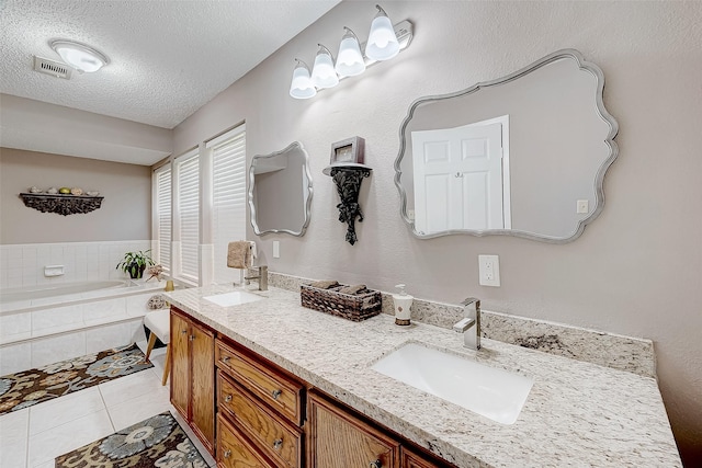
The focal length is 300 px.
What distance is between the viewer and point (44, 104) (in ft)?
9.46

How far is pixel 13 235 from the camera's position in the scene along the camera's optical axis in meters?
3.54

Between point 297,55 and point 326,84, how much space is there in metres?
0.50

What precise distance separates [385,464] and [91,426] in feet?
7.33

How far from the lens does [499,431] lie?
63cm

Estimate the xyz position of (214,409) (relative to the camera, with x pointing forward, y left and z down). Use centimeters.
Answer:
(146, 67, 85)

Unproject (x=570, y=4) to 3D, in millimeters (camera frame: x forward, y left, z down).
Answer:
(978, -717, -748)

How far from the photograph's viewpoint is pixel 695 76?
801 millimetres

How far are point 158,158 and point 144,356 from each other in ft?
8.28

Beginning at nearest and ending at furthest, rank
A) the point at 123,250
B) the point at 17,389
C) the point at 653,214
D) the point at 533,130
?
the point at 653,214 → the point at 533,130 → the point at 17,389 → the point at 123,250

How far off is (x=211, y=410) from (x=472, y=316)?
1.34 meters

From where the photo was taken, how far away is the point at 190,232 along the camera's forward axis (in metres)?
3.41

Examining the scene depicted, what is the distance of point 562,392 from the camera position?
775 millimetres

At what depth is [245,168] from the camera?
258 cm

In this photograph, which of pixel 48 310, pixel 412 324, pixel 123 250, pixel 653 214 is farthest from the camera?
pixel 123 250

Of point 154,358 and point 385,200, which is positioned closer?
point 385,200

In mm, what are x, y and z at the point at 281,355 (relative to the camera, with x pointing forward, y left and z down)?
(1011, 235, 410)

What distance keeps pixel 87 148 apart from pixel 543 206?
4554 millimetres

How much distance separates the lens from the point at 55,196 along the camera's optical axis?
12.1 ft

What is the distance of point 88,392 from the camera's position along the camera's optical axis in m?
2.30

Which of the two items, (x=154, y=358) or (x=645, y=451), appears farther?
(x=154, y=358)

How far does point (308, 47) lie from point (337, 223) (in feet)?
3.76

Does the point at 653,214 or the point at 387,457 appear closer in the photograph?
the point at 387,457
